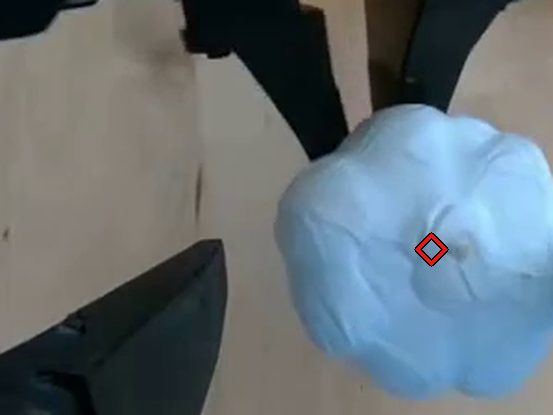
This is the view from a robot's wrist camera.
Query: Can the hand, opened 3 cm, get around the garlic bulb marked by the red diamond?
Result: No
